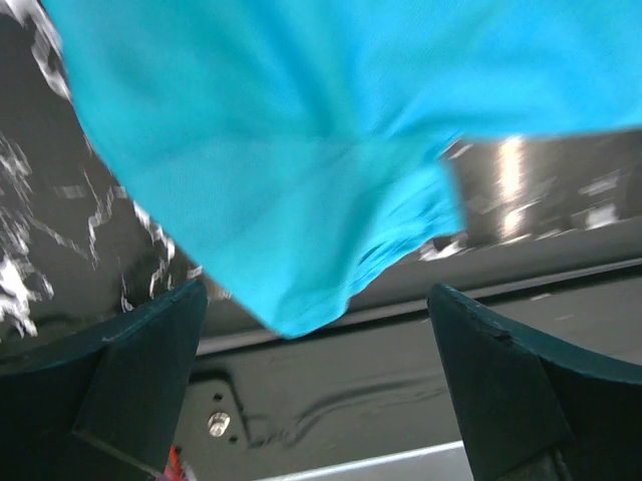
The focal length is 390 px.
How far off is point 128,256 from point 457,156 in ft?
0.66

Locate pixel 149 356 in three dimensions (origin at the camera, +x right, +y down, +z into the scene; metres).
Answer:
(-0.046, 0.030, 0.103)

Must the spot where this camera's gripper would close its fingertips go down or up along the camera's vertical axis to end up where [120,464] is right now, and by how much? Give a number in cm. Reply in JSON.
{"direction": "down", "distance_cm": 3.2}

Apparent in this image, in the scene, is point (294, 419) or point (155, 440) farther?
point (294, 419)

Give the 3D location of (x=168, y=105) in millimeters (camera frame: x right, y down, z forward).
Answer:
(-78, -70, 196)

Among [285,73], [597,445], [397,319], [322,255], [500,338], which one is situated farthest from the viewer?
[397,319]

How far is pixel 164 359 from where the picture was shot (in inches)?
4.38

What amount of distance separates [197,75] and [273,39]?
0.136 ft

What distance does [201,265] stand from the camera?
0.23 m

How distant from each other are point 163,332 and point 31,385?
0.162ft

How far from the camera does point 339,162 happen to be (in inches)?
8.37

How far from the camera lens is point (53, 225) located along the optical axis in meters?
0.22

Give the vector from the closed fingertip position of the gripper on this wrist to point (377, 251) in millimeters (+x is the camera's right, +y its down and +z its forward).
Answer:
(35, -15, 85)

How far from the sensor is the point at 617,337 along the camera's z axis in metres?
0.28

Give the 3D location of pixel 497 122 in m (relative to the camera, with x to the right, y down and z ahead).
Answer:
(0.096, -0.067, 0.214)

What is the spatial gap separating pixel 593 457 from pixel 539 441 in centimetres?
1.3

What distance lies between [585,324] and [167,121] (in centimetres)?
30.6

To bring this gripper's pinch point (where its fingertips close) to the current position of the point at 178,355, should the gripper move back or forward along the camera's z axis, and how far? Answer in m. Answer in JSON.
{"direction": "back", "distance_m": 0.027}

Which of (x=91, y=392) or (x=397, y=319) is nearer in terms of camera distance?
(x=91, y=392)

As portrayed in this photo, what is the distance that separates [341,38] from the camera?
18.8cm

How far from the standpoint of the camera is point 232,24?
18.5 centimetres

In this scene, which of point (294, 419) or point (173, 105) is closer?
point (173, 105)

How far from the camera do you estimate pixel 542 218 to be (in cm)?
24.7

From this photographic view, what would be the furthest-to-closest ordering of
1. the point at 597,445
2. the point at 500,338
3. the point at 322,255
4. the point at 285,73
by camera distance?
the point at 322,255
the point at 285,73
the point at 500,338
the point at 597,445

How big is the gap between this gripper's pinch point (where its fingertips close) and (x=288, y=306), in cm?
9.9

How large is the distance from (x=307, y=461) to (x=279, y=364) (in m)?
0.09

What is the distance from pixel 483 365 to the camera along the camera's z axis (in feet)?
0.34
